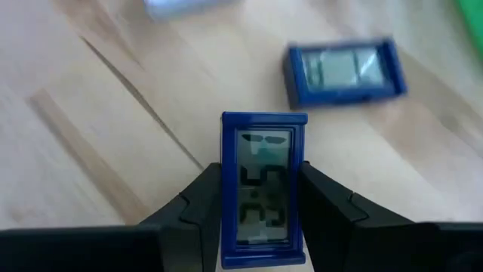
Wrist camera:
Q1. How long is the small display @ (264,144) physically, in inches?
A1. About 1.8 in

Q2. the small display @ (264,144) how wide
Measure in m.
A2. About 0.020 m

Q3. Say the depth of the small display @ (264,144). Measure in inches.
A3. About 3.9 in

